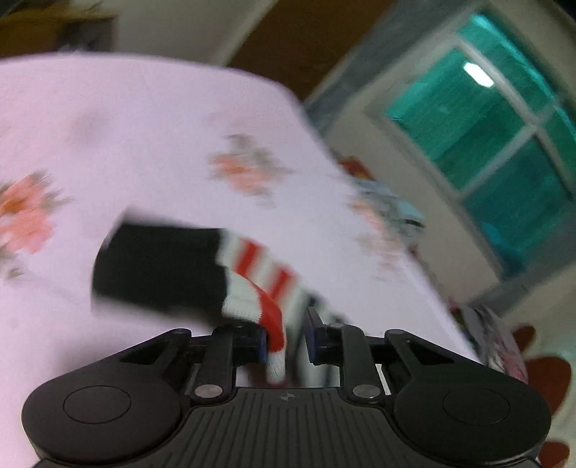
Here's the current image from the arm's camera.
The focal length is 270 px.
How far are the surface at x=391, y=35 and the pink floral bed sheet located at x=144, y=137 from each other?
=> 1.796 m
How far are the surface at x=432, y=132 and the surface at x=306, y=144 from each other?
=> 1.620 m
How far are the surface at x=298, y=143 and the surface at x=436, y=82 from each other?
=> 1.739 m
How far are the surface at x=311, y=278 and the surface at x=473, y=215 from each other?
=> 1.941 m
